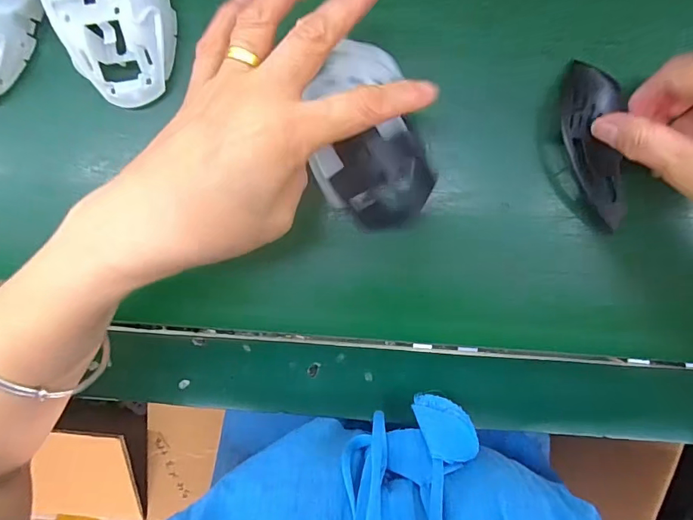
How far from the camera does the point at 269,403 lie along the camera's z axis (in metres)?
0.298

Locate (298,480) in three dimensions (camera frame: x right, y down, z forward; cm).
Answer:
(-2.4, 11.1, 22.3)

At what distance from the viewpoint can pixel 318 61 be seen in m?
0.200

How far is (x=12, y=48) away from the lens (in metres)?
0.273

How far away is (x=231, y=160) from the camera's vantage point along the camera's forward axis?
17.6cm

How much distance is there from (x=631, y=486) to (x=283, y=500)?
389 millimetres

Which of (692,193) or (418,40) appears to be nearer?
(692,193)

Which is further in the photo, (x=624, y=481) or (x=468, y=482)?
(x=624, y=481)

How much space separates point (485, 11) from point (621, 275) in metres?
0.188

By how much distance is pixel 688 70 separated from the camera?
8.45 inches

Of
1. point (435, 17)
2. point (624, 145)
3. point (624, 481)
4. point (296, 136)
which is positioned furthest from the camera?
point (624, 481)

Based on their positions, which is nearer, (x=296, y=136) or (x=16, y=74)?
(x=296, y=136)

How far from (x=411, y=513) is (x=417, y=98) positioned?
200mm

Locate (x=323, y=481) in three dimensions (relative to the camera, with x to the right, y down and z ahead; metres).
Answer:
(-0.012, 0.113, 0.225)

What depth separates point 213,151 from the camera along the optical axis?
0.579ft

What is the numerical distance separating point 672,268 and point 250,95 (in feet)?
0.904

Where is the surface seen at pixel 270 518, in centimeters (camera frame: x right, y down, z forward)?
(-3.5, 11.9, 20.3)

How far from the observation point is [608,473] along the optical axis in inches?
17.14

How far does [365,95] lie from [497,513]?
7.97 inches

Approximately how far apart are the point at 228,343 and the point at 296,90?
0.557ft

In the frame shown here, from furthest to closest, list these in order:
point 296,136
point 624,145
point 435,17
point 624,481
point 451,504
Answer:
point 624,481
point 435,17
point 624,145
point 451,504
point 296,136

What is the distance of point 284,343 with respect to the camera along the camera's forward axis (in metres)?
0.292

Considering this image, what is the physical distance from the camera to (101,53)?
0.860 ft
